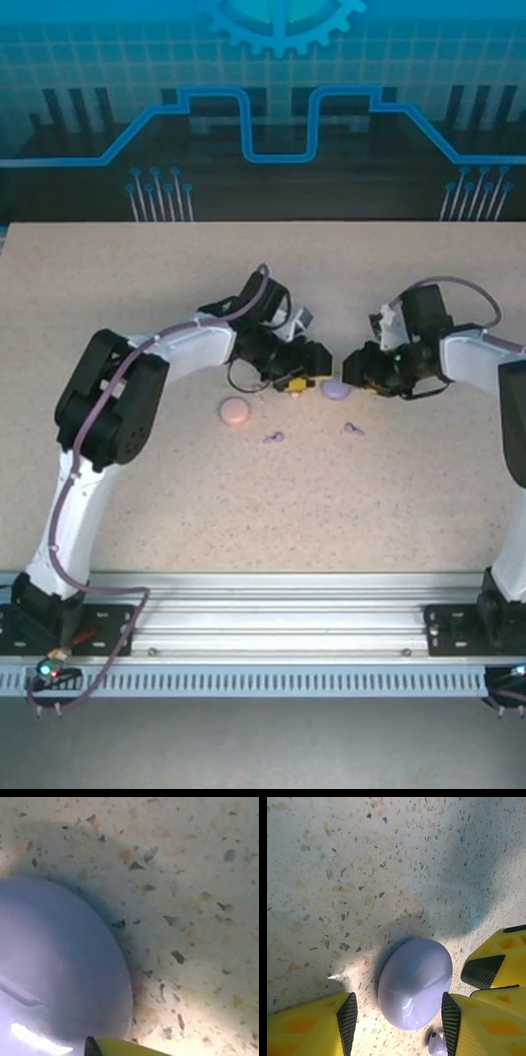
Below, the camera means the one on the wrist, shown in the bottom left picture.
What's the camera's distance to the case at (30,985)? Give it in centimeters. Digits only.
10.2

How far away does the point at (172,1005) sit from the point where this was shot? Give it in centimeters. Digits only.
11.3

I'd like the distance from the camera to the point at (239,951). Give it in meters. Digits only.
0.104

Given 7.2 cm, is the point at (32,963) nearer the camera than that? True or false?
false

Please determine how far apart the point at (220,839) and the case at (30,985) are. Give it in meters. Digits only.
0.045

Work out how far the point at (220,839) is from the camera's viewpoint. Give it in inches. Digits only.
4.0

